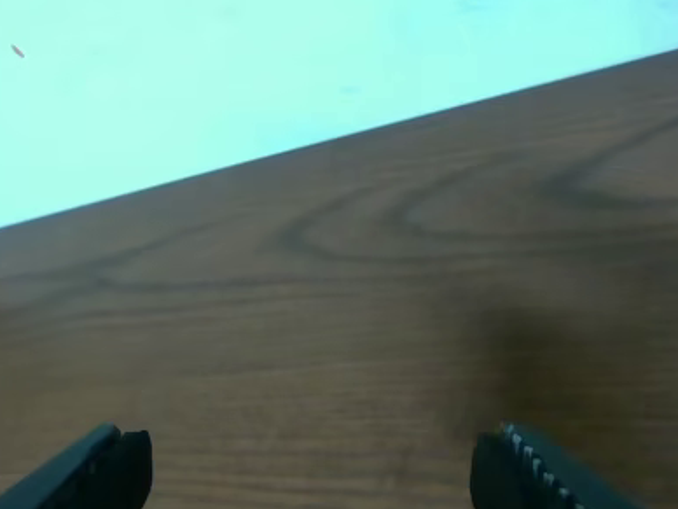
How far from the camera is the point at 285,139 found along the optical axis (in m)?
0.494

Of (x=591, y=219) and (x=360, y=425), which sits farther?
(x=591, y=219)

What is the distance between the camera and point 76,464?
0.072 metres

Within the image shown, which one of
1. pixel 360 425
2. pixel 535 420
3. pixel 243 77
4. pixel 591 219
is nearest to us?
pixel 535 420

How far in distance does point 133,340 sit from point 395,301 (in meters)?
0.212

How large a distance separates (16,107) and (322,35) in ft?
0.913

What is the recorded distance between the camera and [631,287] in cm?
32.2

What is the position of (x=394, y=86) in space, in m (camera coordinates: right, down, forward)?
(0.042, -0.131, 0.445)

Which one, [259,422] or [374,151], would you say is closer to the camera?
[259,422]

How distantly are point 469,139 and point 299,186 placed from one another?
0.457 ft

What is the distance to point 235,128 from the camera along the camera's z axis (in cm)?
48.7

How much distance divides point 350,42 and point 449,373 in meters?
0.245

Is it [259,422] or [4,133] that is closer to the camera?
[259,422]

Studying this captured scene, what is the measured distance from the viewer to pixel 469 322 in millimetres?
345

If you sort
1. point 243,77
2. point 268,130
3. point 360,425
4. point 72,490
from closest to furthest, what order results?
point 72,490, point 360,425, point 243,77, point 268,130

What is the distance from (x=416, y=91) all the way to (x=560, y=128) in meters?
0.110

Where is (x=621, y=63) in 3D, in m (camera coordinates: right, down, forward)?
(0.204, -0.138, 0.419)

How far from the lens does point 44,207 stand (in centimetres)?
58.6

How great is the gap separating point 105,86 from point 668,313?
43.1 centimetres

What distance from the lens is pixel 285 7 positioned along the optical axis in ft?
1.299

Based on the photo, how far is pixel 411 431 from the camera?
0.319m

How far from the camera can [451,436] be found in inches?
12.19

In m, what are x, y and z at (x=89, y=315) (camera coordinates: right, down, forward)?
(-0.213, 0.052, 0.475)
